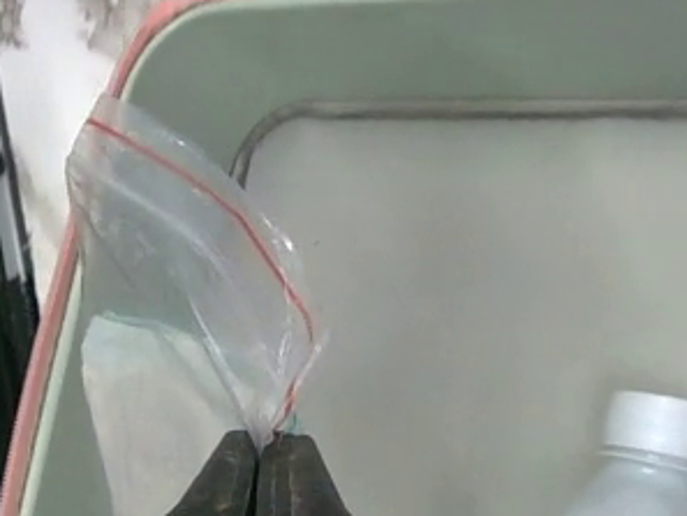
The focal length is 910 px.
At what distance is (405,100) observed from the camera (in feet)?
1.088

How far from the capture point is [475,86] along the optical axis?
311 mm

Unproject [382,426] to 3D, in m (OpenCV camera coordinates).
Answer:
(0.013, 0.058, 0.311)

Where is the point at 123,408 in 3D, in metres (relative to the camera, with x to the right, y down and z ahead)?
(-0.042, 0.029, 0.172)

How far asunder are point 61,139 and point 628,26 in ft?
0.849

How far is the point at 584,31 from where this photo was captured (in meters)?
0.263

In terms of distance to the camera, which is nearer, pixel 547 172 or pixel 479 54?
pixel 479 54

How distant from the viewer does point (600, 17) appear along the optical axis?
0.837 ft

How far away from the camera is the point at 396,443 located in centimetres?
30.7

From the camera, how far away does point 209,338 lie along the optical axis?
0.536 ft

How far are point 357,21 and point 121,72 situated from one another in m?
0.078

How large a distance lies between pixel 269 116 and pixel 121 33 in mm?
109

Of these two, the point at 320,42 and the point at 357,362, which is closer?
the point at 320,42

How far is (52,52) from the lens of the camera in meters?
0.434

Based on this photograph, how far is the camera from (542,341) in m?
0.295

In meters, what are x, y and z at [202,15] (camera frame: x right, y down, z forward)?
(-0.045, -0.076, 0.294)

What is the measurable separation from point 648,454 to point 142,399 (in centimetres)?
13.9

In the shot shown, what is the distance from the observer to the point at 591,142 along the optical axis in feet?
1.008

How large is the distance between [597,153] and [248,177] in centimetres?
13.1

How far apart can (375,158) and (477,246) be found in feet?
0.174
